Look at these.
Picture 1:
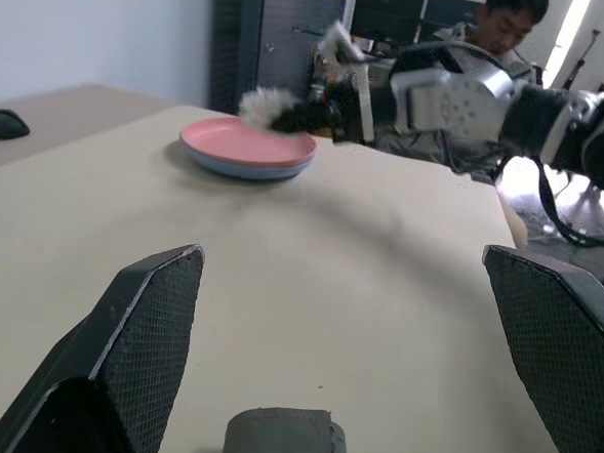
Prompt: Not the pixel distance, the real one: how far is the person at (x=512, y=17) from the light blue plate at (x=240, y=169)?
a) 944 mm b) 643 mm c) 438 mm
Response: a

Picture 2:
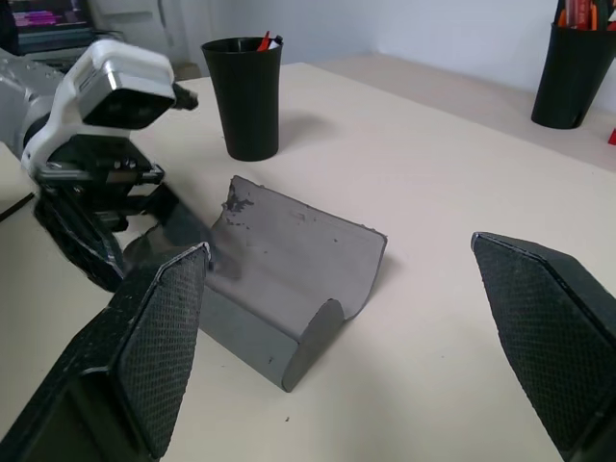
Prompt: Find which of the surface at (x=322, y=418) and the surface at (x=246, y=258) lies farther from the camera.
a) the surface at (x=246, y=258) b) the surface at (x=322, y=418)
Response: a

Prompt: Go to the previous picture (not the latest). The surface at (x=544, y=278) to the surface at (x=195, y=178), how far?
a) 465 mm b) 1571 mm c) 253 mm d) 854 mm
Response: a

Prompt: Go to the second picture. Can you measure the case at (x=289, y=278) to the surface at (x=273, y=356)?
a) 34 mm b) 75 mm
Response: b

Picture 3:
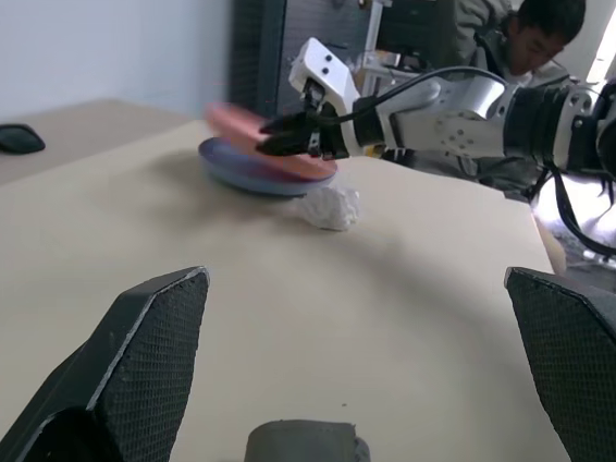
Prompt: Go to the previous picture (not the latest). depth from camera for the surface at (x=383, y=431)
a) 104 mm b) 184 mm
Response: b

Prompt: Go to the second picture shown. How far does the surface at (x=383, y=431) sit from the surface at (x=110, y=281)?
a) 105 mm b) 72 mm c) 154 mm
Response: c

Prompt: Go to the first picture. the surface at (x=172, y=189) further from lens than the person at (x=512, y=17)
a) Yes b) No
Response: b

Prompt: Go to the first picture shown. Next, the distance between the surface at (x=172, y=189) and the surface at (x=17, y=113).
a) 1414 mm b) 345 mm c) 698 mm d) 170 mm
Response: b

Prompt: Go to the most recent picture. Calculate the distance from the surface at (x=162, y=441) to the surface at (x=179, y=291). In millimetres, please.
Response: 27 mm.

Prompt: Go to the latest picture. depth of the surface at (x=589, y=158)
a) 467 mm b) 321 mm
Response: b

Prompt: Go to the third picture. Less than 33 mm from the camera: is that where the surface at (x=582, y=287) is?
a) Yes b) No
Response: b

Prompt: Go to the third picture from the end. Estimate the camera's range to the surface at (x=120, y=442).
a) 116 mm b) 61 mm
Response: b

